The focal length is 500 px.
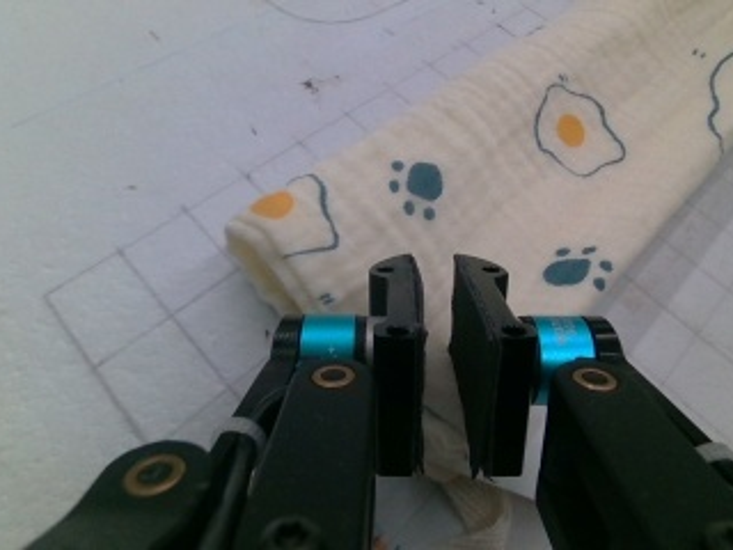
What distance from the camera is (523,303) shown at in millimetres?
109

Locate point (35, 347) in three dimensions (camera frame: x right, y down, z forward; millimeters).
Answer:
(-76, 17, 117)

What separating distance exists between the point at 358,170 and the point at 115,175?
7.8 cm

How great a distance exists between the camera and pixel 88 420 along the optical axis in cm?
10.9

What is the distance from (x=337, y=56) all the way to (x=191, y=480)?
0.510 feet

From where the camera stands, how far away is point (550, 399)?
68 millimetres

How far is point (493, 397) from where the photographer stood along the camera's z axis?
7.4 cm

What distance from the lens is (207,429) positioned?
110 millimetres

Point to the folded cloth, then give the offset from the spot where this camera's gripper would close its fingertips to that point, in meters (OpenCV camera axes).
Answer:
(495,193), offset (0.018, -0.028, 0.010)

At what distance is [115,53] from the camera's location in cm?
16.6

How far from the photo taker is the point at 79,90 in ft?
0.51

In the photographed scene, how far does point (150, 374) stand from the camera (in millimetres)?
115

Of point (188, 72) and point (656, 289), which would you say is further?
point (188, 72)

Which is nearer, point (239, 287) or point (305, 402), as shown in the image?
point (305, 402)

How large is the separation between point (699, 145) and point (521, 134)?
71mm

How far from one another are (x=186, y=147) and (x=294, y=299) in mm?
76

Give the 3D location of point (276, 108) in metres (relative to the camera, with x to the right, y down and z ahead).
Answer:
(-0.029, -0.053, 0.159)

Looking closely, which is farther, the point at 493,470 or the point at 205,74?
the point at 205,74
